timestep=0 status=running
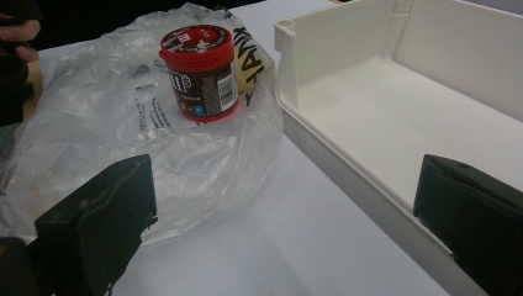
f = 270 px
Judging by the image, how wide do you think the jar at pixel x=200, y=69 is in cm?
5.7 cm
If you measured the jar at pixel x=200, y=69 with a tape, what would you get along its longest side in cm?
8.8 cm
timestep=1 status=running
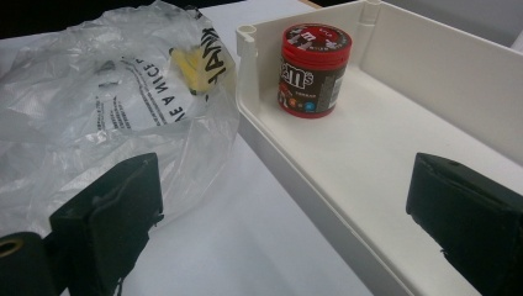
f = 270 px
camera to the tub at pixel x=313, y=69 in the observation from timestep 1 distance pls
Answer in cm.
23.7 cm
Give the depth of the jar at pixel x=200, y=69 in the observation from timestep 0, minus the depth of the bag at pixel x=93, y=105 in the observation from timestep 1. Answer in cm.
-4.2 cm
